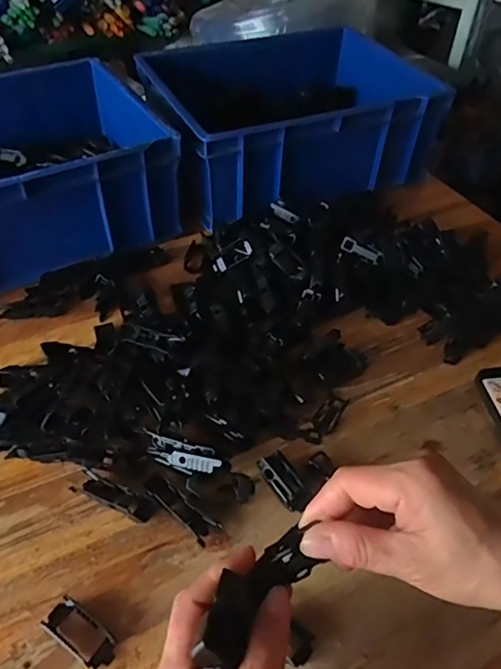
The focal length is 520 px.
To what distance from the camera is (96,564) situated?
36.6 cm

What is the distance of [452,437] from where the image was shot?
0.447 meters

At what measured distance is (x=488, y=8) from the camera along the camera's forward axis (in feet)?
3.117

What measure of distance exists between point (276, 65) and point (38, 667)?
0.741 m

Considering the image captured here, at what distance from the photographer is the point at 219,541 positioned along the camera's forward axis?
378 millimetres

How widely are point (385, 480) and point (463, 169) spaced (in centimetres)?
106.6

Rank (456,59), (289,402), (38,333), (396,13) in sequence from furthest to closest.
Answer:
(396,13) → (456,59) → (38,333) → (289,402)

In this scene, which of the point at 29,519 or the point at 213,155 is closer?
the point at 29,519

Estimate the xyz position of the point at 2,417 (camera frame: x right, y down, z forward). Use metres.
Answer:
(-0.199, 0.066, 0.414)

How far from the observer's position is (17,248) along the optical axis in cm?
53.2

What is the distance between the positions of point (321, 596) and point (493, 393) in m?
0.232

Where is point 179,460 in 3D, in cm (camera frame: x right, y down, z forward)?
(-5.4, 9.6, 39.6)

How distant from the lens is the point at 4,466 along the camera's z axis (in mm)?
418

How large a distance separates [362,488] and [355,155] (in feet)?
1.596

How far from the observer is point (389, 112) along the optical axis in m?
0.602

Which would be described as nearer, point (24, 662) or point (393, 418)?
point (24, 662)

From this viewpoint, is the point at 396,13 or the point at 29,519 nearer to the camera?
the point at 29,519

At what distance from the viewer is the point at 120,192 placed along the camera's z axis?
1.803ft

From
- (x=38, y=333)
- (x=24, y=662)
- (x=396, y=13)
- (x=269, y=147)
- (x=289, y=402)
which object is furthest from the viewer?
(x=396, y=13)

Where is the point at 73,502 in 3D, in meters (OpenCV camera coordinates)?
(-0.136, 0.129, 0.398)

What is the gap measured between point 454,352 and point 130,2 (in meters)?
1.650

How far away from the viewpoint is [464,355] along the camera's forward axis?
1.650 ft

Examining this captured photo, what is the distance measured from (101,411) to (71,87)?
46.9cm
